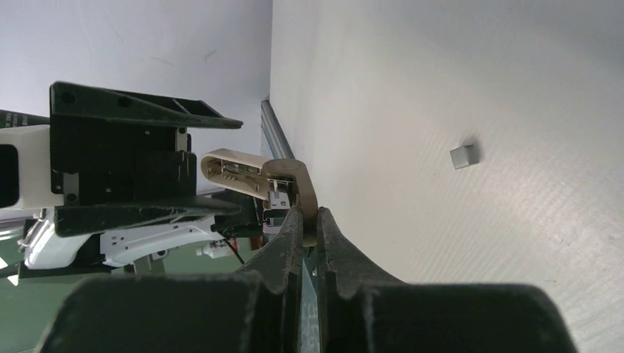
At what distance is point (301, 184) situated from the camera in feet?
0.541

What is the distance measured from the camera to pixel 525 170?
166mm

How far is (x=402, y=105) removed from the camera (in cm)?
25.7

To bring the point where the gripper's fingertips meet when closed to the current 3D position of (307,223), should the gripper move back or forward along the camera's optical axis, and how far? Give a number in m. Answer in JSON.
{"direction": "back", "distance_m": 0.032}

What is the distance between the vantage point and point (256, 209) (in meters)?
0.548

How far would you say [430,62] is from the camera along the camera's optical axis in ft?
0.720

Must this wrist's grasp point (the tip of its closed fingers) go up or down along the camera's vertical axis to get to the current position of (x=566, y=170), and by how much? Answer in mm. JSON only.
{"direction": "up", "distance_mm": 20}

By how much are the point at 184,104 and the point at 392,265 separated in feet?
0.784

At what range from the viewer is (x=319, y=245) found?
9.6cm

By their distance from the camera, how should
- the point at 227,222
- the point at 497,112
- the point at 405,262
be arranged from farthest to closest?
the point at 227,222 > the point at 405,262 > the point at 497,112

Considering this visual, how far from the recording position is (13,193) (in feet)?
0.670

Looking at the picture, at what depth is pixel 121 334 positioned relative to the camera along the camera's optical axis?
0.030 meters

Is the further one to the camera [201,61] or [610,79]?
[201,61]

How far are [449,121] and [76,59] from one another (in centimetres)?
67.6

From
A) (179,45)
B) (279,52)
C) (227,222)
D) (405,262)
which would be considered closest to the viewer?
(405,262)

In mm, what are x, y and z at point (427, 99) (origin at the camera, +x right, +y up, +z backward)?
(81, 56, -228)

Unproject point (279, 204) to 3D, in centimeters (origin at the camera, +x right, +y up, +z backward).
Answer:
(-1.9, -1.5, -17.2)

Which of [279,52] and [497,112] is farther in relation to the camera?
[279,52]

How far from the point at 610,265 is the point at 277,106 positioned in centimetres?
58.6

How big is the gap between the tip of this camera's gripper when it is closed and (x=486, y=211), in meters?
0.116

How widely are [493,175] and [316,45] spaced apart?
0.979 ft

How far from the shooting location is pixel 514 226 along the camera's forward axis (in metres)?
0.176

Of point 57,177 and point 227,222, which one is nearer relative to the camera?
point 57,177

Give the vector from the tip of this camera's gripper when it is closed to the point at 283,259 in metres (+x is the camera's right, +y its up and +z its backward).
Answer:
(-0.007, -0.005, 0.064)

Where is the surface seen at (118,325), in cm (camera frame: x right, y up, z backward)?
(-1.9, -1.4, -3.1)

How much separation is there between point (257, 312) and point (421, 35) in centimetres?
23.8
